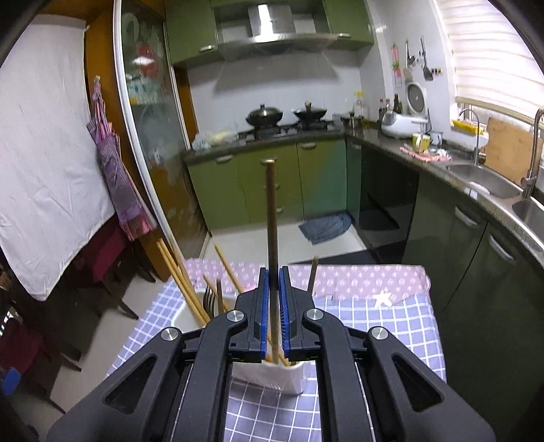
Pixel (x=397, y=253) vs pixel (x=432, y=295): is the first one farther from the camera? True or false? true
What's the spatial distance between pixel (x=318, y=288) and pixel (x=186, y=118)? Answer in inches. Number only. 73.3
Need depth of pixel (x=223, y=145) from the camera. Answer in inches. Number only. 64.2
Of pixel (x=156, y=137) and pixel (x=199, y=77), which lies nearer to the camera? pixel (x=156, y=137)
